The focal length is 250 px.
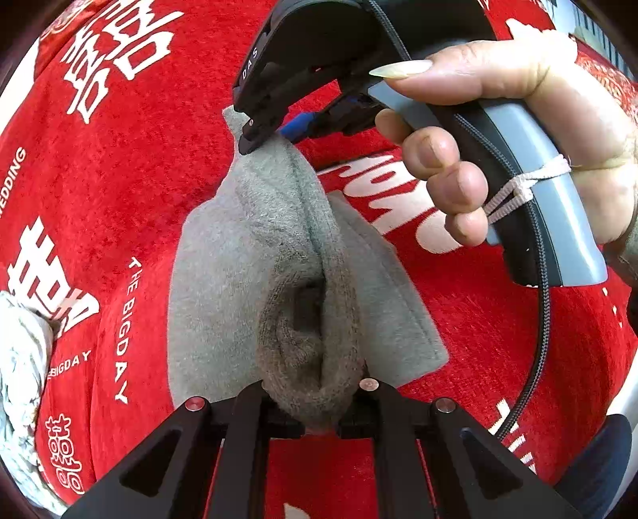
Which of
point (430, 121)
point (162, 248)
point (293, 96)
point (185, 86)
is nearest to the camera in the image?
point (430, 121)

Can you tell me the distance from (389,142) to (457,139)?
13.98 inches

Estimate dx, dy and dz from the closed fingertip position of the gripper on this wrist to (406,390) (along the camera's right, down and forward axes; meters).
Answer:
(0.061, 0.049, 0.024)

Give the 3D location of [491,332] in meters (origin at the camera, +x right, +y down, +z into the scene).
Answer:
(0.137, 0.048, 0.160)

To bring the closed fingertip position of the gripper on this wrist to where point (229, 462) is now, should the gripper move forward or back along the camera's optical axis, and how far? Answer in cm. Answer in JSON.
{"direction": "back", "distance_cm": 8.7}

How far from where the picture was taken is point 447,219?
0.273ft

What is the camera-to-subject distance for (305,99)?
276 millimetres

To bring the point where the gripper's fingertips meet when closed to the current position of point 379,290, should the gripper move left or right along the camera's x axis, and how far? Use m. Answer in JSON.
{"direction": "right", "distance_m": 0.047}

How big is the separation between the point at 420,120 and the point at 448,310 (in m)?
0.16

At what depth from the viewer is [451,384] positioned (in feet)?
0.49

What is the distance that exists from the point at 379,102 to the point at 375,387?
11.3cm

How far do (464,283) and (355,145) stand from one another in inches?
10.91

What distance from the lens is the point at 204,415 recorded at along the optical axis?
62mm

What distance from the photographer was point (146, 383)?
0.688ft

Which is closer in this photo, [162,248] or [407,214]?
[407,214]

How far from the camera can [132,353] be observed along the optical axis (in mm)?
247

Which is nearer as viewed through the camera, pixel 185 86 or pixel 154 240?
pixel 185 86

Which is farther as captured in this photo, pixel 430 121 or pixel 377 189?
pixel 377 189

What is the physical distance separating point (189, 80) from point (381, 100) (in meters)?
0.32

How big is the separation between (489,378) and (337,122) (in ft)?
0.72

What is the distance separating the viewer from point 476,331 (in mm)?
165

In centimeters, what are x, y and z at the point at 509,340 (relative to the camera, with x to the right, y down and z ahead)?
(15.2, 5.5, 15.2)

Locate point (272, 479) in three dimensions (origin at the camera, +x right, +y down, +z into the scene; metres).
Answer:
(-0.036, 0.153, 0.132)

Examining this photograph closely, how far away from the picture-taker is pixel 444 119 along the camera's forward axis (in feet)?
0.22

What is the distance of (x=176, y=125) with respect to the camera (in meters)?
0.25

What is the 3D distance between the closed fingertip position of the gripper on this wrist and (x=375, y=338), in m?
0.07

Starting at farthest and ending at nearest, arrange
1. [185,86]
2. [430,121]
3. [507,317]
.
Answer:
[185,86], [507,317], [430,121]
